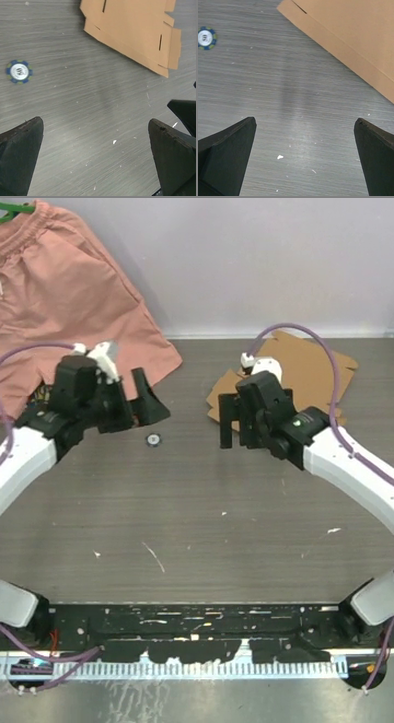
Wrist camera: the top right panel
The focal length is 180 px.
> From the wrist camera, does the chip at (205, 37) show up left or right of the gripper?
left
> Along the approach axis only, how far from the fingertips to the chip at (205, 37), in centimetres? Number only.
19.8
